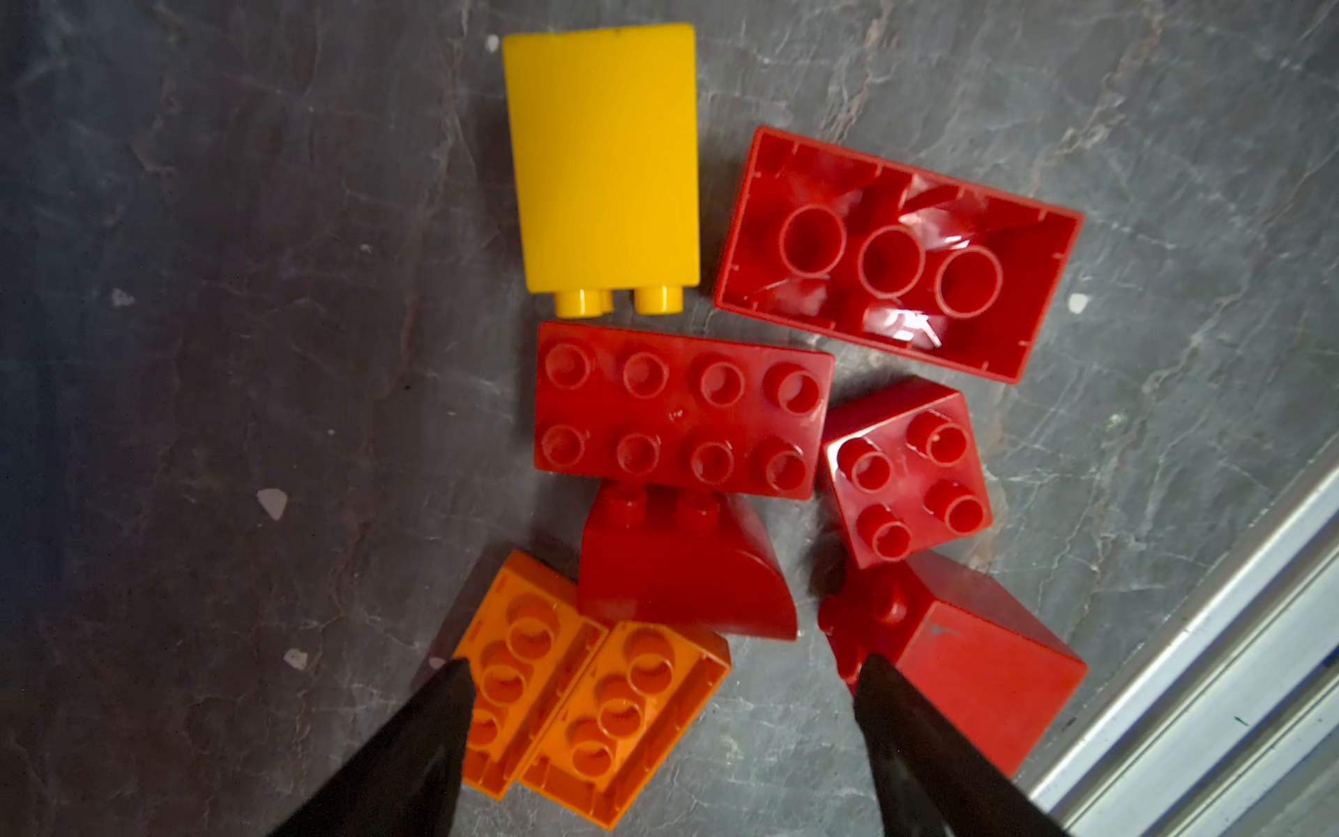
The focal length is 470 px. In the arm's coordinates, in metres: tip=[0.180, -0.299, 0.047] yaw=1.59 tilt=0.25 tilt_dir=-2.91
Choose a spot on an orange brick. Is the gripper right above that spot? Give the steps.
Orange brick: pixel (527, 646)
Spot straight below the gripper: (667, 573)
Offset right in the image ≈ -0.037 m
Offset up in the image ≈ -0.014 m
Image right, in the arm's axes = (cos(yaw), sin(yaw)) = (cos(1.59), sin(1.59)) = (-0.019, 1.000)
Image up, in the arm's axes = (-sin(yaw), cos(yaw)) = (-1.000, -0.019)
Move = offset right · image right + offset up · image up = -0.037 · (-0.019, 1.000) + (-0.014) · (-1.000, -0.019) = (0.015, -0.037) m
Target = tip + move = (0.180, -0.299) + (0.015, -0.037) = (0.195, -0.336) m
Length of the move = √(0.015² + (-0.037)²) = 0.040 m
Lined up (within 0.02 m)? 0.040 ≥ 0.02, so no
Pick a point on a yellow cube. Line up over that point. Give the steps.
Yellow cube: pixel (602, 91)
Spot straight below the gripper: (667, 573)
Offset right in the image ≈ -0.010 m
Offset up in the image ≈ 0.102 m
Image right, in the arm's axes = (cos(yaw), sin(yaw)) = (cos(1.59), sin(1.59)) = (-0.019, 1.000)
Image up, in the arm's axes = (-sin(yaw), cos(yaw)) = (-1.000, -0.019)
Move = offset right · image right + offset up · image up = -0.010 · (-0.019, 1.000) + 0.102 · (-1.000, -0.019) = (-0.102, -0.012) m
Target = tip + move = (0.180, -0.299) + (-0.102, -0.012) = (0.078, -0.311) m
Length of the move = √((-0.102)² + (-0.012)²) = 0.103 m
Lined up already (within 0.02 m)? 0.103 ≥ 0.02, so no
